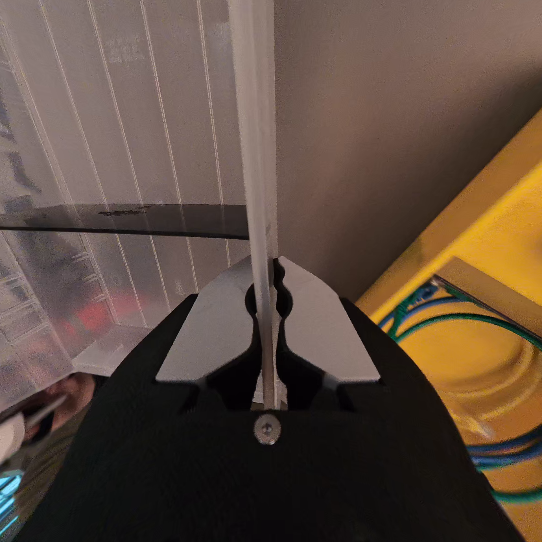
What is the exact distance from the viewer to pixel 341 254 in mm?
247

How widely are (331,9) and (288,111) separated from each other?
0.07 meters

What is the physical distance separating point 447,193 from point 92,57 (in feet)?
0.89

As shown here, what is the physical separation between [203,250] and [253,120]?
13.9cm

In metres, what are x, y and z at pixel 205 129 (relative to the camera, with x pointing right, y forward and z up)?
(-0.045, 0.156, 0.097)

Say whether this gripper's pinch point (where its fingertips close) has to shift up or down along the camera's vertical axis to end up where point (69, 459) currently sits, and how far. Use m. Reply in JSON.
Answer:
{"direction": "down", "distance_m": 0.047}

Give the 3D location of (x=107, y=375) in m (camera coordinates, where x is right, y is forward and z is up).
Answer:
(-0.158, 0.220, -0.101)

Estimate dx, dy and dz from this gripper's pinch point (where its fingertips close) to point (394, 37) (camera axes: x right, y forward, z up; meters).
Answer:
(0.089, 0.016, 0.159)

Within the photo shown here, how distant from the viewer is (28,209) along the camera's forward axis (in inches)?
6.89

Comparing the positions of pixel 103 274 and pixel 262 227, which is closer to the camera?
pixel 262 227

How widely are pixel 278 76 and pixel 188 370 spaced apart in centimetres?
24.3

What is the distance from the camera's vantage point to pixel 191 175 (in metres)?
0.17

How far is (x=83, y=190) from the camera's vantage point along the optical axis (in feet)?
0.61

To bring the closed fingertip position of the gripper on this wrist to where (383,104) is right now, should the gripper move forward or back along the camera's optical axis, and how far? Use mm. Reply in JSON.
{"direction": "forward", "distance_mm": 34}

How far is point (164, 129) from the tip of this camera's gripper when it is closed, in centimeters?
11.9

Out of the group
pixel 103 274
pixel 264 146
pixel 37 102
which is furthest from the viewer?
pixel 103 274

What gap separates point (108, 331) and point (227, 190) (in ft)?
0.63

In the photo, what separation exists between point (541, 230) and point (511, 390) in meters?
0.15

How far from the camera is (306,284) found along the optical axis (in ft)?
0.34

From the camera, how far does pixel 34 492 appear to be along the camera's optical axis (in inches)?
15.47

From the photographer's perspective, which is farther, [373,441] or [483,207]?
[483,207]

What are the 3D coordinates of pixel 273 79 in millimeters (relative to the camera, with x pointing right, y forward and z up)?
(1, 155, 131)

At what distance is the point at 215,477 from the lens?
43 mm

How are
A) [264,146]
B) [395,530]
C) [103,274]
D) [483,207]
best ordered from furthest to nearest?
[103,274], [483,207], [264,146], [395,530]

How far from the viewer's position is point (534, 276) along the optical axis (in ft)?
0.61

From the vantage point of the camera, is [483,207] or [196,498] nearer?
[196,498]

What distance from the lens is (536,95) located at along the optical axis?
0.478ft
